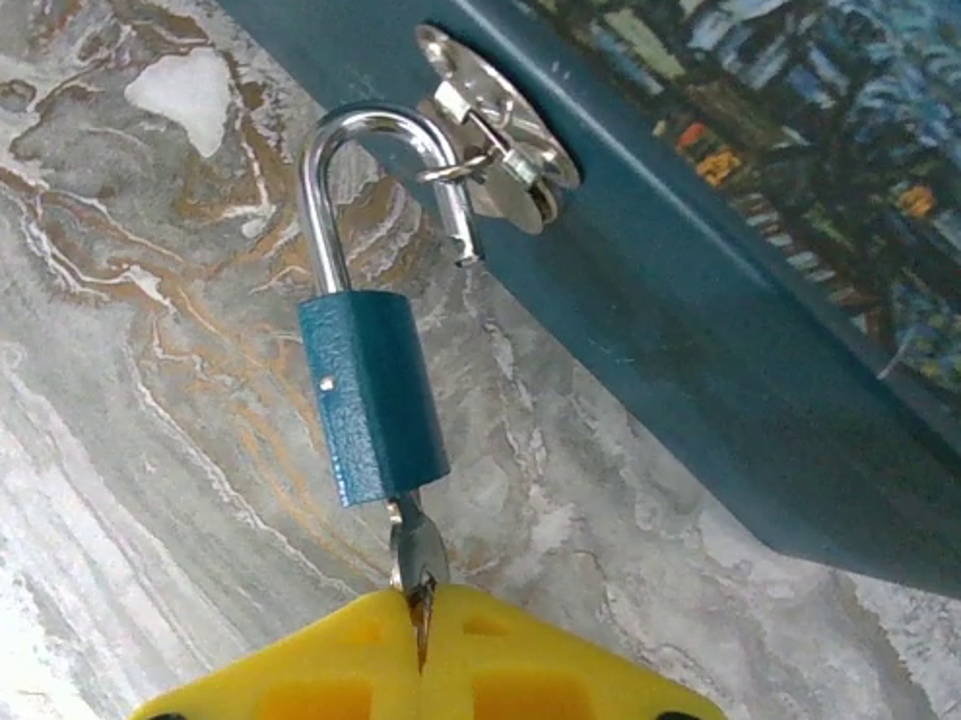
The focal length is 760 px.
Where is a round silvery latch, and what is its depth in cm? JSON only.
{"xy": [519, 169], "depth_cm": 8.7}
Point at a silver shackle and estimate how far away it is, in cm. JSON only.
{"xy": [352, 121], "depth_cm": 9.0}
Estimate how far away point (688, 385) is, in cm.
10.5
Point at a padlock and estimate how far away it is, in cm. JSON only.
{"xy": [360, 334], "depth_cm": 8.5}
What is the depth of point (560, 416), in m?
0.137
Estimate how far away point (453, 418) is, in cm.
13.6
